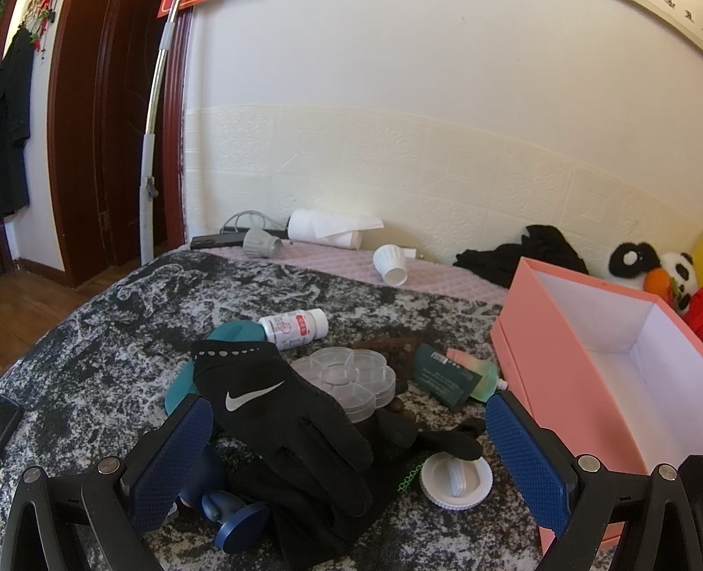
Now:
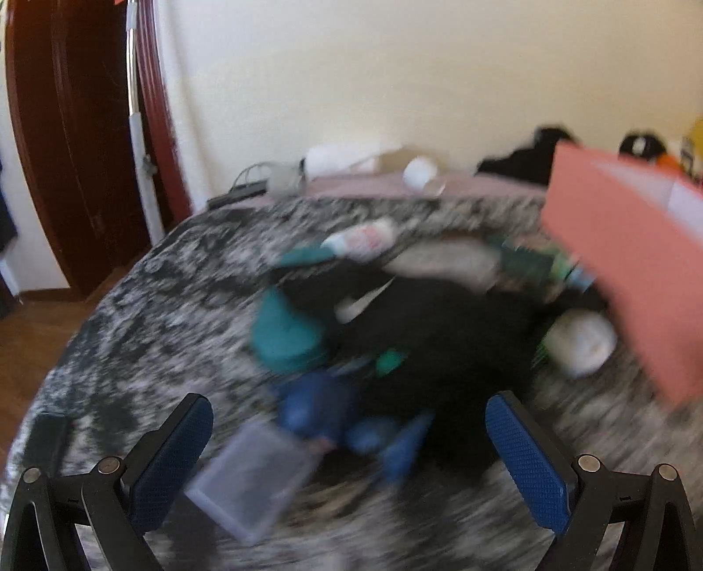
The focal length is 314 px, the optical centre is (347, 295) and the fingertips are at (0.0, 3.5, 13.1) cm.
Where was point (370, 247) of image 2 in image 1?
[300, 334]
